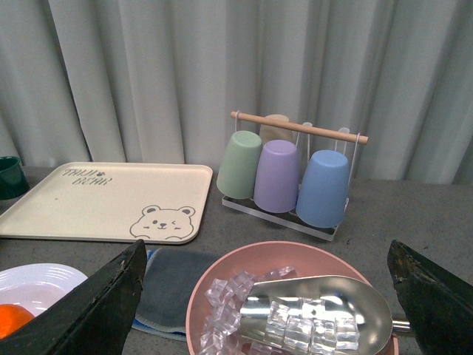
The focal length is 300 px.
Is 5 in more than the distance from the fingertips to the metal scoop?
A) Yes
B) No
B)
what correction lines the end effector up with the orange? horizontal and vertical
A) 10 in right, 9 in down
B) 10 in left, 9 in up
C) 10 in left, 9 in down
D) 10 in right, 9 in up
C)
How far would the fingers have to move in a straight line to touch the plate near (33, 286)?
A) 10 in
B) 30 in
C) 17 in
C)
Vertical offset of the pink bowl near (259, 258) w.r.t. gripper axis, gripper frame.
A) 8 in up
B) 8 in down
B)
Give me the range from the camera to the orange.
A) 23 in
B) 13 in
B)
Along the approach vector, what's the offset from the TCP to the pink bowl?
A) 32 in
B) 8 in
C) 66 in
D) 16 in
B)
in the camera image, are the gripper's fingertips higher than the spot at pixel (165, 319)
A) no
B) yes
B)
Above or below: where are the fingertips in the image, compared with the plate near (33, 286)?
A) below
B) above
B)
